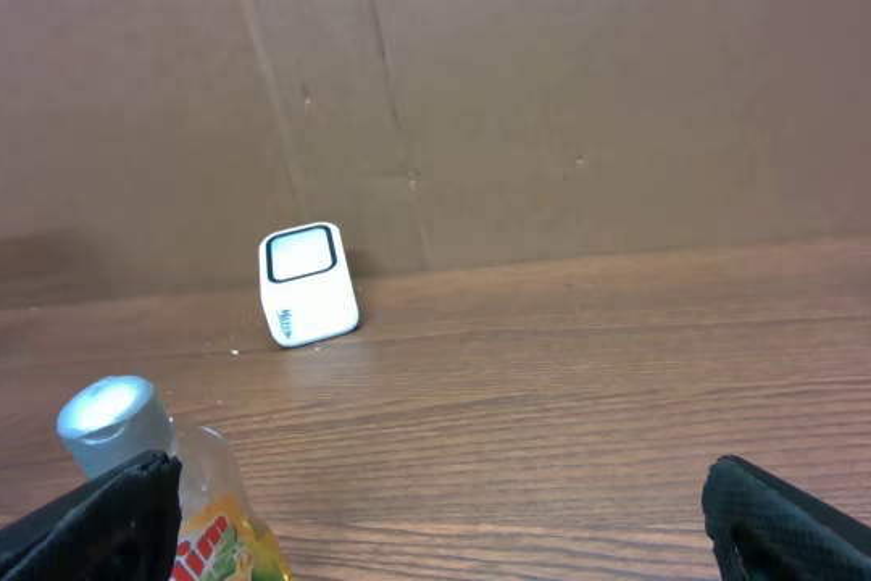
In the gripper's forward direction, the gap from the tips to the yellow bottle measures 3 in.
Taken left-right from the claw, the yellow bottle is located 5 in left.
